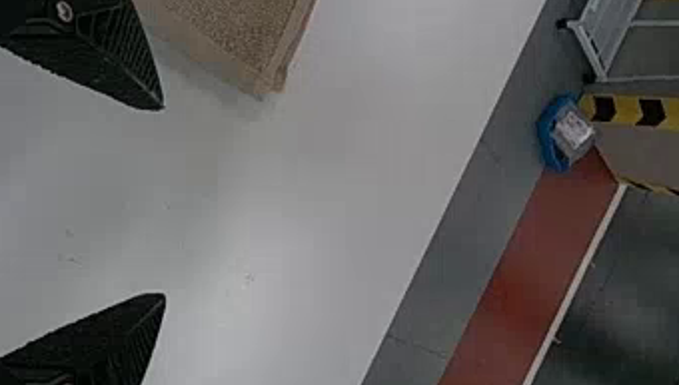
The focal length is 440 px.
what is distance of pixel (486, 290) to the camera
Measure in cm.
201.0 centimetres

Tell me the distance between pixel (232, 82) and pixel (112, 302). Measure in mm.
147 millimetres

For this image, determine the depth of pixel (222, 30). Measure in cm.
24.8 centimetres

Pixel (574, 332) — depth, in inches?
108.6 inches

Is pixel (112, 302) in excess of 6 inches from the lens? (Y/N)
Y

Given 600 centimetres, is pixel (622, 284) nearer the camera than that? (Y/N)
Y

